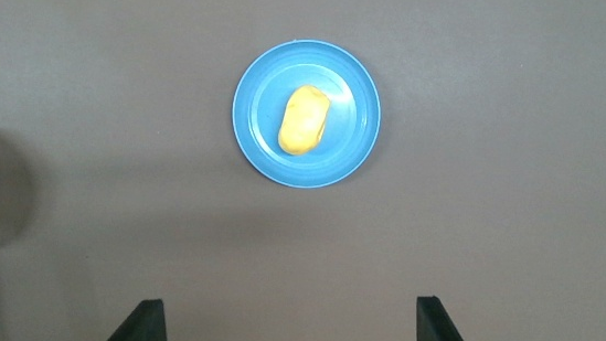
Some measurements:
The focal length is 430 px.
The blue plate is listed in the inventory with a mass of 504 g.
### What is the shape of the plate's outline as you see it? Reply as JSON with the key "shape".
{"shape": "round"}

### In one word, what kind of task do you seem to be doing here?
Manipulation

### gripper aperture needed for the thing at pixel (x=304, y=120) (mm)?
About 55 millimeters.

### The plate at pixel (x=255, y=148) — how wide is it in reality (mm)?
About 200 millimeters.

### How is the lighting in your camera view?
Fairly even, with soft shadows

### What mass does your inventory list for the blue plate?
504 g

